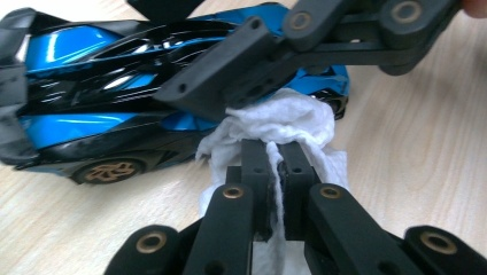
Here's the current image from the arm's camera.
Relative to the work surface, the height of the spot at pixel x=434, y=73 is 0.0 centimetres.
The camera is 10.8 centimetres above the work surface.
